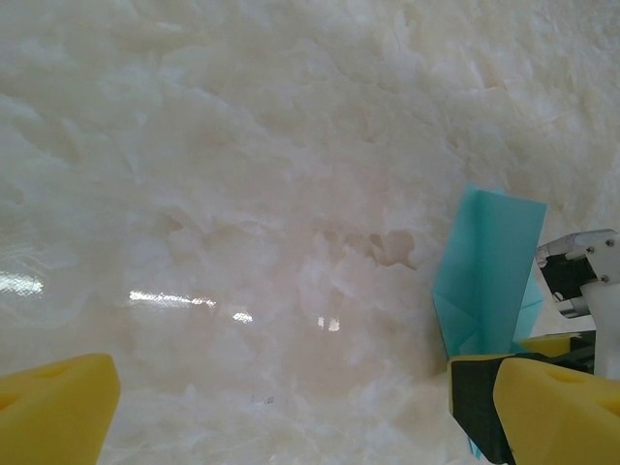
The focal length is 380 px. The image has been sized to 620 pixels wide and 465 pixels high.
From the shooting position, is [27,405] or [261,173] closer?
[27,405]

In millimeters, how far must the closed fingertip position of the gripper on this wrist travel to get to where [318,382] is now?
142

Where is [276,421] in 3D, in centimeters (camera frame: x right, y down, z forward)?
(-1.5, 10.4, 21.1)

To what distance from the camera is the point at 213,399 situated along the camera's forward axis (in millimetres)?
196

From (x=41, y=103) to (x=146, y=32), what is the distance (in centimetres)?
6.5

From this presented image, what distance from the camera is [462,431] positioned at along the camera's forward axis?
27.8 centimetres

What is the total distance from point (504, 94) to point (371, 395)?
0.949ft

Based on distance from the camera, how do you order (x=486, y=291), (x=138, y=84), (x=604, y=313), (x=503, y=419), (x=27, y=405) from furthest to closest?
1. (x=486, y=291)
2. (x=138, y=84)
3. (x=604, y=313)
4. (x=503, y=419)
5. (x=27, y=405)

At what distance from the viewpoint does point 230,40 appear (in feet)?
0.726

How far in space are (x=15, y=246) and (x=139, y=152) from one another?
69mm

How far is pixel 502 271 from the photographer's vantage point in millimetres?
271

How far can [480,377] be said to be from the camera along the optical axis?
20.1 centimetres

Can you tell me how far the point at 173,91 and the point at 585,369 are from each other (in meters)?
0.247

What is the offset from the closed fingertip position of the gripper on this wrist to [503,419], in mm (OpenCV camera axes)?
(48, 10, -2)

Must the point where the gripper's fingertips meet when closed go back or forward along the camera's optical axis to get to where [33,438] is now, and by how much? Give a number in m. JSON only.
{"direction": "back", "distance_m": 0.027}

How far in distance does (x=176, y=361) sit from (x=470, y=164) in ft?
0.868

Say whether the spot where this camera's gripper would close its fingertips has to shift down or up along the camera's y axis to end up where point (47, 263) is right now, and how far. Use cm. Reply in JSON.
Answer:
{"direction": "up", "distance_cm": 2.2}

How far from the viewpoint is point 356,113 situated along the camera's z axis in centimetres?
26.0

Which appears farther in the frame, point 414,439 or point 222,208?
point 414,439

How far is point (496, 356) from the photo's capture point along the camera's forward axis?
0.661 ft

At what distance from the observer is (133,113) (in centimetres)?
19.2

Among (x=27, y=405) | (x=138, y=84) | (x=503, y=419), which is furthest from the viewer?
(x=138, y=84)

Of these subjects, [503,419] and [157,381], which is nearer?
[503,419]

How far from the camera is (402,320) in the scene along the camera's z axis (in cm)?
26.1

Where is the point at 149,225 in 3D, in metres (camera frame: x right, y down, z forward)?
(-0.077, -0.005, 0.190)

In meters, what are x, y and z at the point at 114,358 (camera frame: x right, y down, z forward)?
(-0.088, 0.058, 0.177)

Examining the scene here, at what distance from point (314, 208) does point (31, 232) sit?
146 mm
